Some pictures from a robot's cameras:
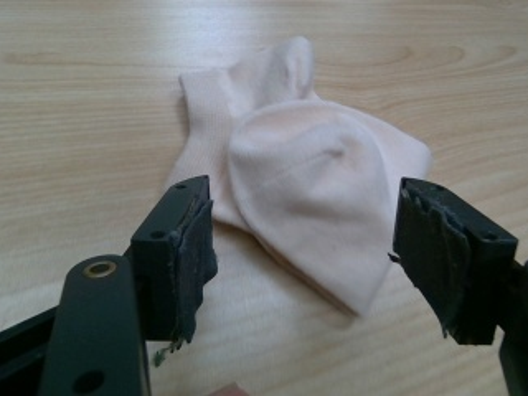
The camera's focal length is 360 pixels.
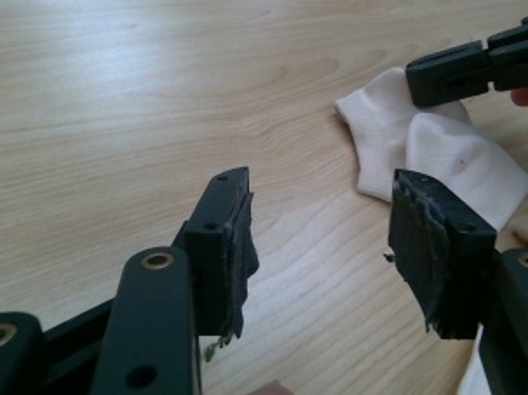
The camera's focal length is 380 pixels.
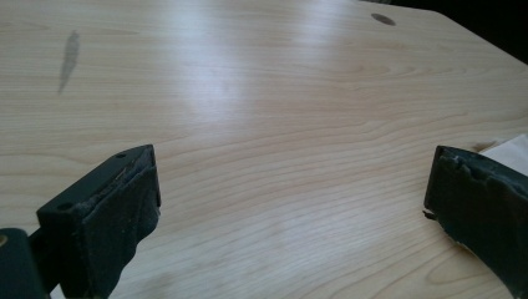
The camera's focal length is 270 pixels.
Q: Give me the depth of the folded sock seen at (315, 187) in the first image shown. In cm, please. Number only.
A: 12.2
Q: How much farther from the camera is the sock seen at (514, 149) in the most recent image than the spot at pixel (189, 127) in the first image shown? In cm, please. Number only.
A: 6.9
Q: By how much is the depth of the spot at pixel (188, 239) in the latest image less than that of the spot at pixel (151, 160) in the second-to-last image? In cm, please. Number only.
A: 3.6
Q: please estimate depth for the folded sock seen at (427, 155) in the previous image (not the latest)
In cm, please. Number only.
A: 19.3
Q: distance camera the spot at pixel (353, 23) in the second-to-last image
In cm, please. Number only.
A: 29.4
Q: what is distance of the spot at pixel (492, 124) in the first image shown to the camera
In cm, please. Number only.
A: 19.9
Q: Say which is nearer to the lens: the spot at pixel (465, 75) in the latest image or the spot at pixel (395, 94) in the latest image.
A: spot at pixel (395, 94) in the latest image
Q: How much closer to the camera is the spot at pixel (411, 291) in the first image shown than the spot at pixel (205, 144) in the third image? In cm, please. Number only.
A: 5.1
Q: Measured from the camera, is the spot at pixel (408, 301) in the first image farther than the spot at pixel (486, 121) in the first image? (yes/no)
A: No
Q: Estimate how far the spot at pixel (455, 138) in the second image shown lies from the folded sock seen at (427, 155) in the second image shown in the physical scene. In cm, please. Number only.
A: 1.7
